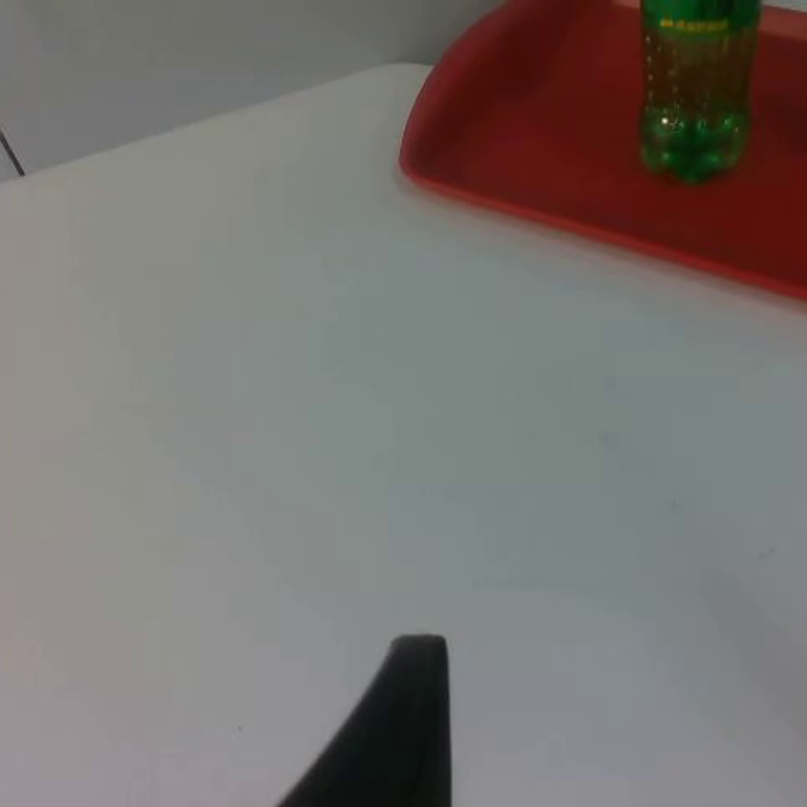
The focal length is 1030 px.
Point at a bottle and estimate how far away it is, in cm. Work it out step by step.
Location: (698, 41)
Opposite edges: (646, 90), (748, 90)
Size in the image = 748 - 646 = 102 px
Actual size: about 5.7 cm
Distance = focal length * actual size / size in the image = 1030 * 5.7 / 102 = 57.6 cm
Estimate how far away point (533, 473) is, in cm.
49.6
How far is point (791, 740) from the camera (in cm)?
40.1
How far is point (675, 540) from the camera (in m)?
0.464
